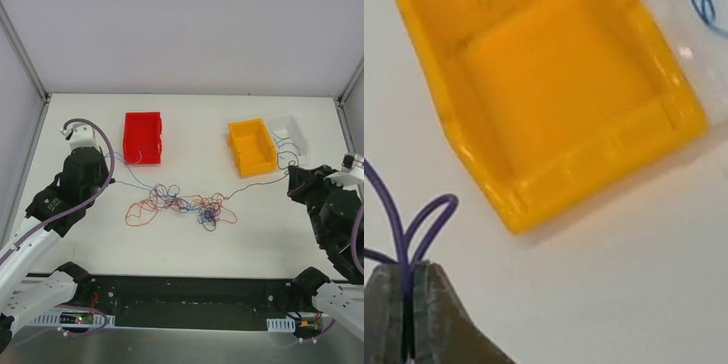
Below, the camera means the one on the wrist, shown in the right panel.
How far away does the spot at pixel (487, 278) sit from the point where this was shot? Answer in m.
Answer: about 0.456m
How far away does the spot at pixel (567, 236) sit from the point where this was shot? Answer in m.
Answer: about 0.451m
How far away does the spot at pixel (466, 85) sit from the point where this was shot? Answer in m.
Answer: about 0.486m
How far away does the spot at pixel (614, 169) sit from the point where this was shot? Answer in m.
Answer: about 0.432m
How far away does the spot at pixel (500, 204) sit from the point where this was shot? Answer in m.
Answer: about 0.421m
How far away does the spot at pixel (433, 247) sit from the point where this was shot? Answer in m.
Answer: about 0.478m
